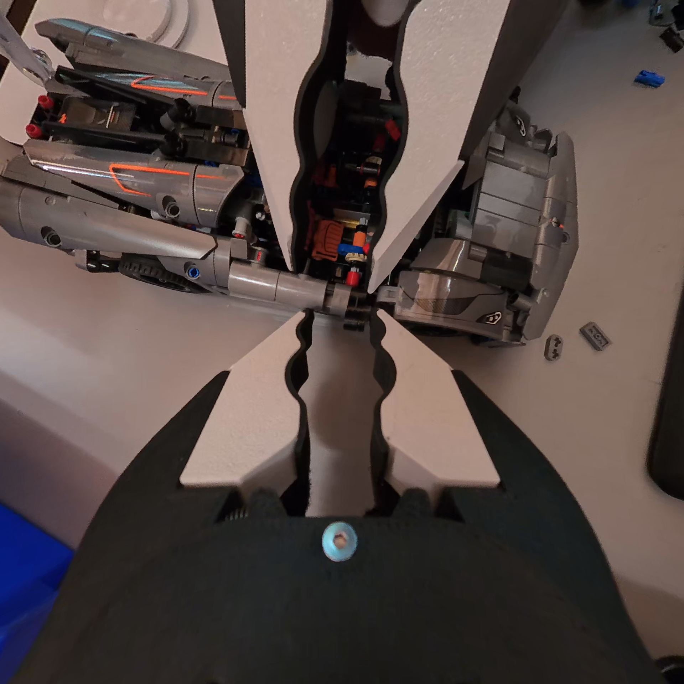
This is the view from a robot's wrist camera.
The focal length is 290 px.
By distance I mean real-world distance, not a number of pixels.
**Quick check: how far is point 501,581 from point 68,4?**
41.1 cm.

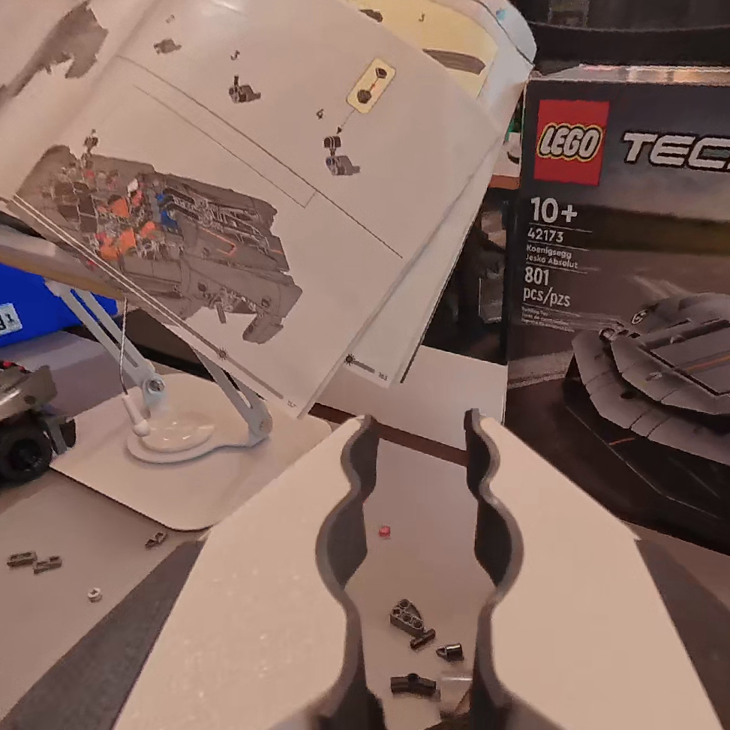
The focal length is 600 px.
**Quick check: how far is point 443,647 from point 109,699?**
28.4 cm.

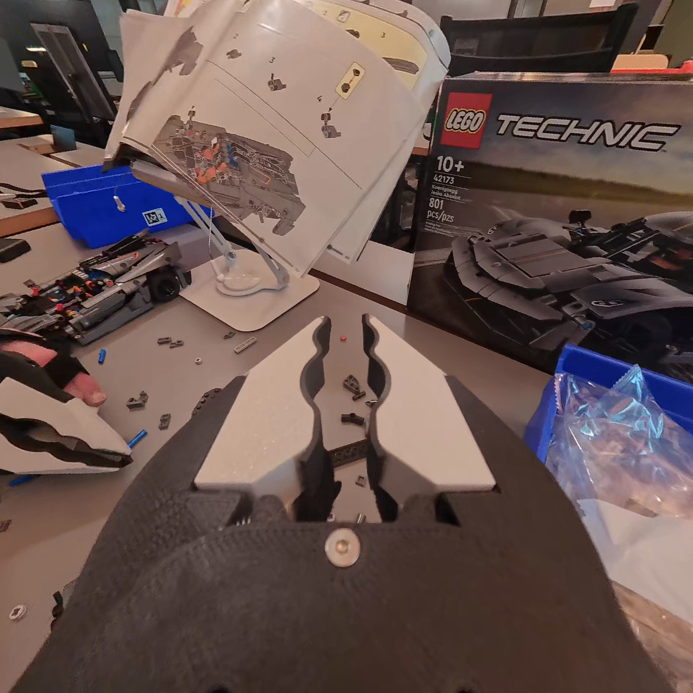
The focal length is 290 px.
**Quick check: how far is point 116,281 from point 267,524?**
49.0 cm.

